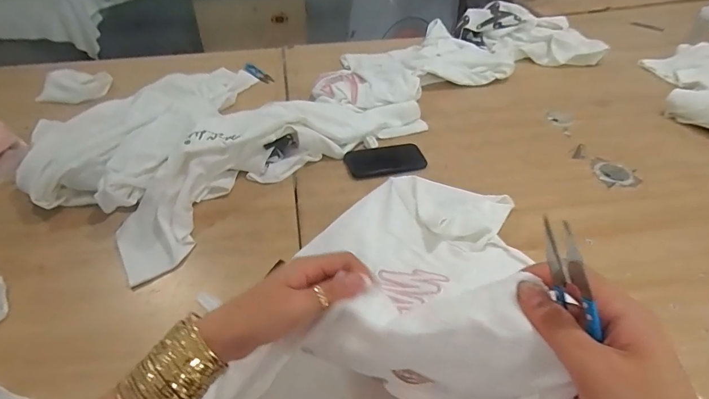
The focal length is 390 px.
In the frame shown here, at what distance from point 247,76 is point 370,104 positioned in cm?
35.9

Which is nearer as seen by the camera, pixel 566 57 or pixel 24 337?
pixel 24 337

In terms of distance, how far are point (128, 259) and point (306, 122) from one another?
0.39 m

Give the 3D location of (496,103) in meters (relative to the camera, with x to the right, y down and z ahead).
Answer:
(0.327, -0.222, 0.931)

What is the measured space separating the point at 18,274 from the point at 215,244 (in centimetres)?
29.7

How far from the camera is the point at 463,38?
1.15 metres

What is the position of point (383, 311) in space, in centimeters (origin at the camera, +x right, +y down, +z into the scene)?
(1.9, 7.6, 26.5)

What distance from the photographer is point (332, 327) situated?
0.990 feet

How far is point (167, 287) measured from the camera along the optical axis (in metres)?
0.57

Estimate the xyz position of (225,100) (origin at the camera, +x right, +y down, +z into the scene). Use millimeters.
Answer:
(-304, -232, 911)

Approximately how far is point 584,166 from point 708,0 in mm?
1253

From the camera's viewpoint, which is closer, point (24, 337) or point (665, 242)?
point (24, 337)

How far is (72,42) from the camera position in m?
1.56

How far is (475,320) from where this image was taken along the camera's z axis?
0.23m

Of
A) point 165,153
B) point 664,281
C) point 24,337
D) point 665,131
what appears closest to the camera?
point 24,337

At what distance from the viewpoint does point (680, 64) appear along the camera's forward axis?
1040mm

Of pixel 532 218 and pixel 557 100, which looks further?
pixel 557 100

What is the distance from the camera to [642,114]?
35.60 inches

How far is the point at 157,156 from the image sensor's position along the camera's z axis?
2.222 ft

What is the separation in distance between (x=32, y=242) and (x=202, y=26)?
1.57m

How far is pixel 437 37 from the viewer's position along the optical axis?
3.763ft

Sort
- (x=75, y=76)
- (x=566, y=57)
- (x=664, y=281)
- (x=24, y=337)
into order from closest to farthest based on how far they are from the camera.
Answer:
(x=24, y=337)
(x=664, y=281)
(x=75, y=76)
(x=566, y=57)

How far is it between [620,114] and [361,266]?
857 millimetres
